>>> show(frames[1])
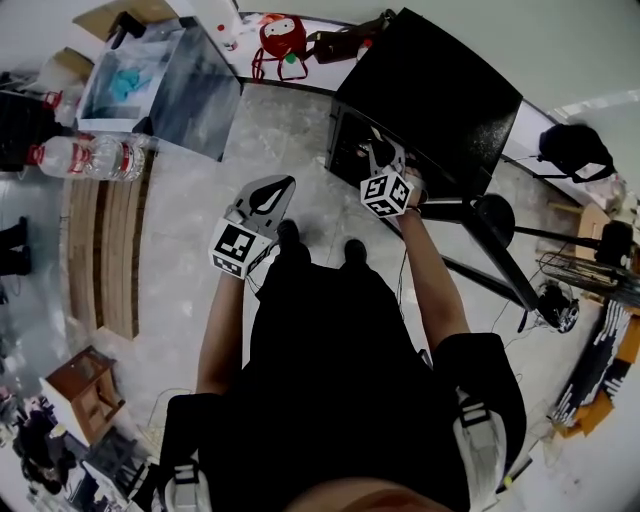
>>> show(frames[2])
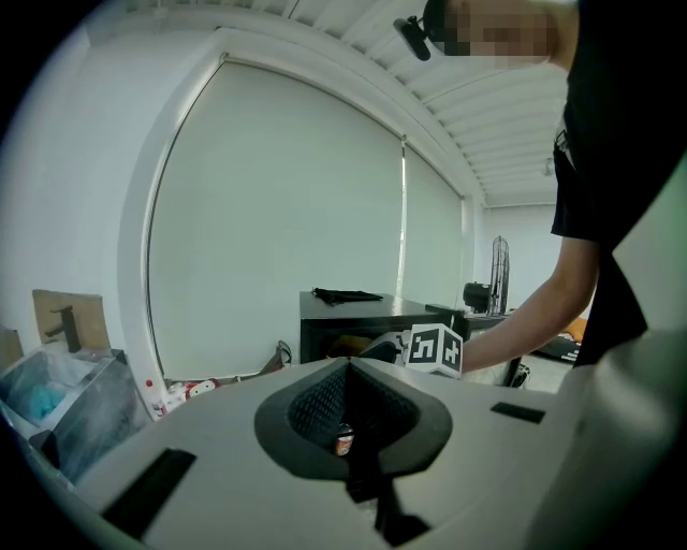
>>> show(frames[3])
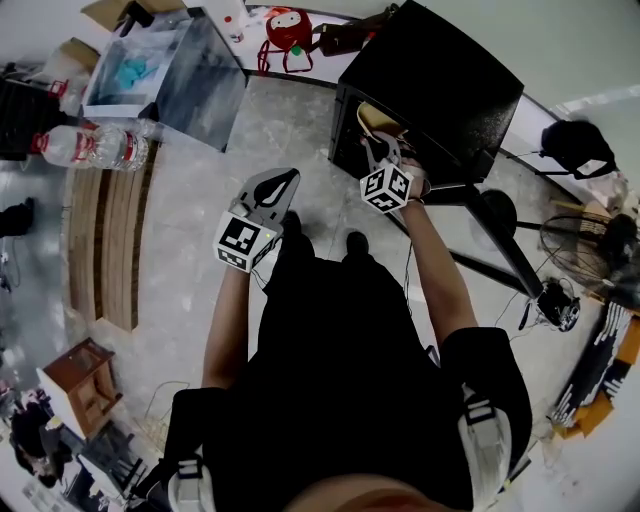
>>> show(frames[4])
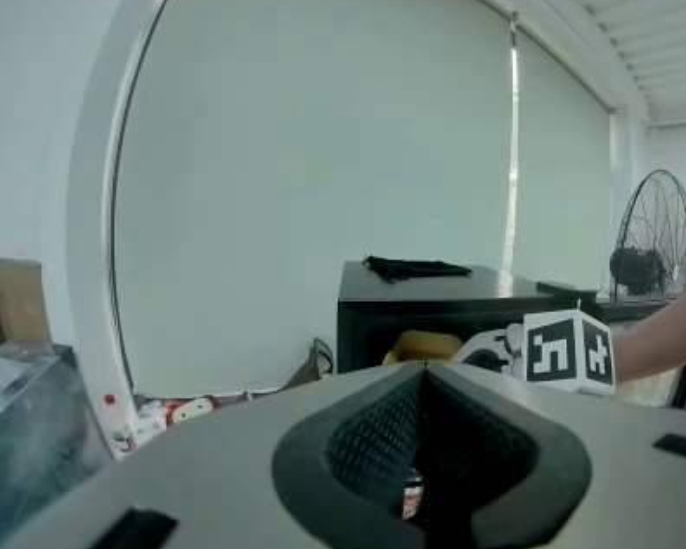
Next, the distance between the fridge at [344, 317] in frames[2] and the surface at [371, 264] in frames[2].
Approximately 39.3 inches.

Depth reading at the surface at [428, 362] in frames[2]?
Approximately 7.8 inches.

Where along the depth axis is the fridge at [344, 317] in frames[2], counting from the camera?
Approximately 11.6 inches.

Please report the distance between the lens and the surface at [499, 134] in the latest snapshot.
Approximately 43.2 inches.

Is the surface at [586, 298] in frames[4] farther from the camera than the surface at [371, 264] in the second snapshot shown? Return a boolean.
False

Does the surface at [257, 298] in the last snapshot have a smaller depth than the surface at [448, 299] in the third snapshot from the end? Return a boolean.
True

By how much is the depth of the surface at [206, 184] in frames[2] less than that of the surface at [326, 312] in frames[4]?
17.5 inches.

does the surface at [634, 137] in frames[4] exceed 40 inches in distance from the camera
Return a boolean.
True

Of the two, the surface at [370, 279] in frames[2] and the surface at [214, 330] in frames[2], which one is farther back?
The surface at [370, 279] in frames[2].

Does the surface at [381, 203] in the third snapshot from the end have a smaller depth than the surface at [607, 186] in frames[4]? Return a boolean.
True

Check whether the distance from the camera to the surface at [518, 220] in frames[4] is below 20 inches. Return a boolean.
False

